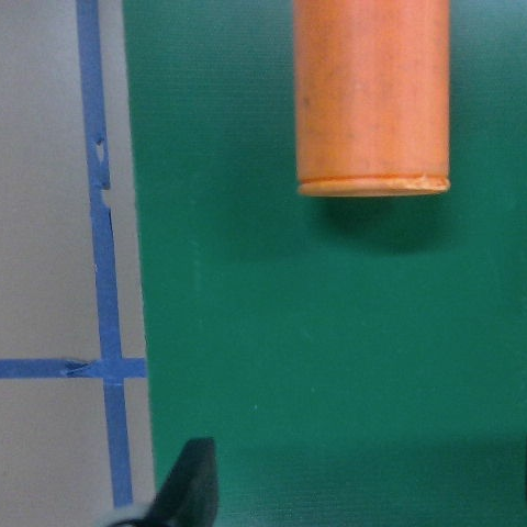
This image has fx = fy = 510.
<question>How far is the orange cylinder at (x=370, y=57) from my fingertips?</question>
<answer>The gap is 115mm.</answer>
